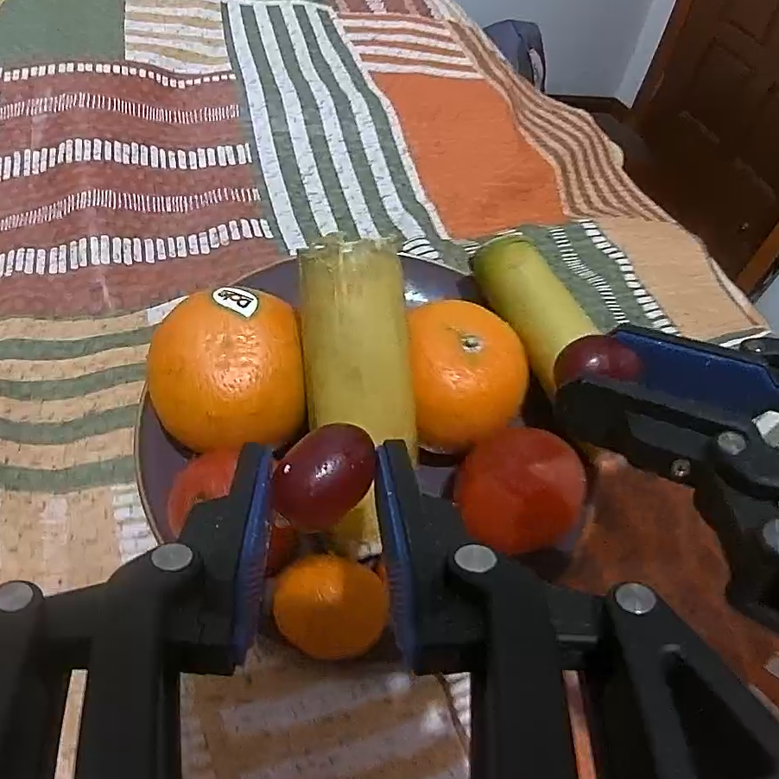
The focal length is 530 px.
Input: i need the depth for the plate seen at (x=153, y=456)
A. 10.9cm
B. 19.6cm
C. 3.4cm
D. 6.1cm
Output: B.
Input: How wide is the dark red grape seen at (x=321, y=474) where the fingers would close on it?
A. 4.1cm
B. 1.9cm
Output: B.
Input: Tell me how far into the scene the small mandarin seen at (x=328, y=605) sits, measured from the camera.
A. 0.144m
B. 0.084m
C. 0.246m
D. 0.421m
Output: A.
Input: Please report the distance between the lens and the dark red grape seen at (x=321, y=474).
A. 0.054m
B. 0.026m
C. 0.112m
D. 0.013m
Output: C.
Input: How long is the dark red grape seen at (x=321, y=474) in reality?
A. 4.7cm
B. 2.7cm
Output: B.
